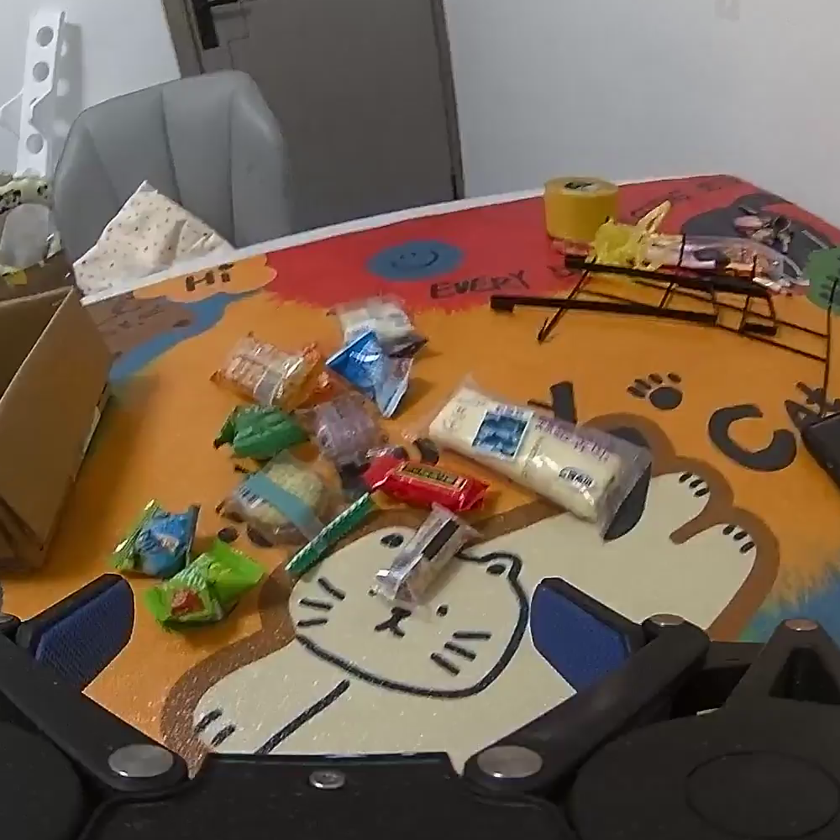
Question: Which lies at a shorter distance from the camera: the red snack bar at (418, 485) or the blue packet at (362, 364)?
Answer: red snack bar

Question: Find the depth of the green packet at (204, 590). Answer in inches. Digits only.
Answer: 12.2

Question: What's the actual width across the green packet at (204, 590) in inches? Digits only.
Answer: 1.3

